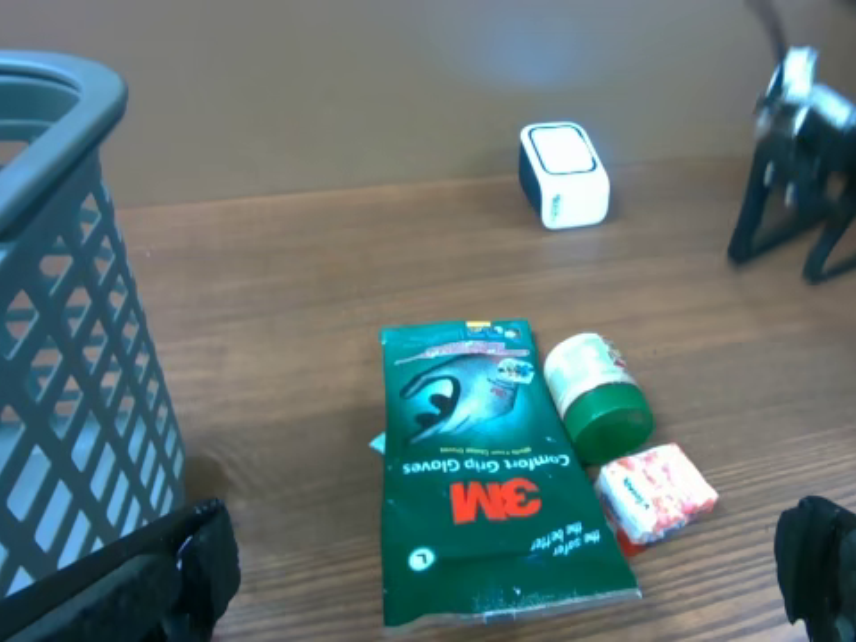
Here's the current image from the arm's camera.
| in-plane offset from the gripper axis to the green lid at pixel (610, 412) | 7 centimeters to the right; 17 centimeters down |
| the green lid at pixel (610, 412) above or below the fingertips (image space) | above |
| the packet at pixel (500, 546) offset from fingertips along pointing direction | 17 centimeters |
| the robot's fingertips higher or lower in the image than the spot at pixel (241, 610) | higher |
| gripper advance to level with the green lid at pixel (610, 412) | 28 centimeters |
